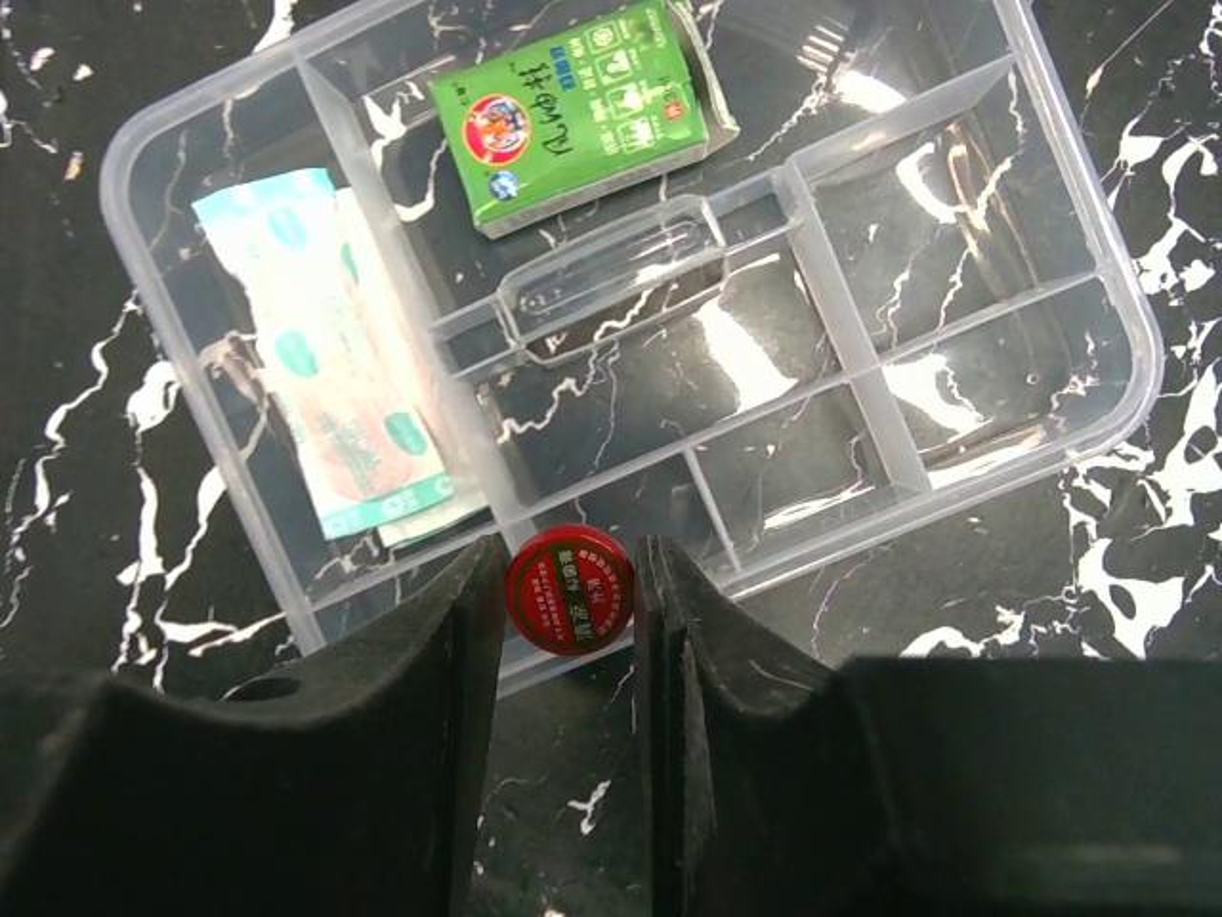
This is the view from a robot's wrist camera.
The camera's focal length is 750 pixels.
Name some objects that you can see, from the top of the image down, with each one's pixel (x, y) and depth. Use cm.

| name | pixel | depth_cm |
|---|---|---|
| clear plastic organizer tray | [905, 295] | 18.6 |
| white teal wrapped packet | [348, 388] | 18.0 |

